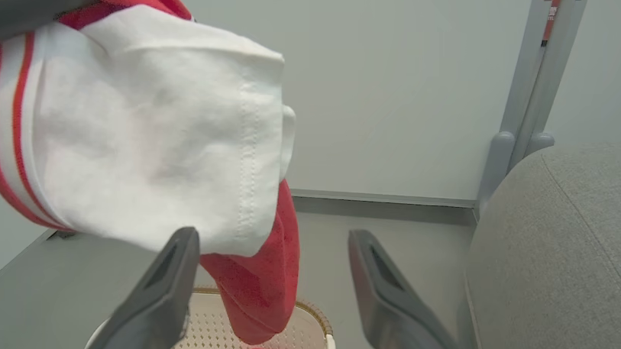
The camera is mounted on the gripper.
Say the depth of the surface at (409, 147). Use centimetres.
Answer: 82.9
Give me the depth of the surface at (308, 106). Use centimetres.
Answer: 81.8
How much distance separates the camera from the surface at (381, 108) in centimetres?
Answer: 80.0
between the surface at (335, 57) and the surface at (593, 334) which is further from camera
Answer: surface at (335, 57)
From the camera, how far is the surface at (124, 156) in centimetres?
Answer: 15.5
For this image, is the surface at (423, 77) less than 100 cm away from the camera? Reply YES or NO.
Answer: YES
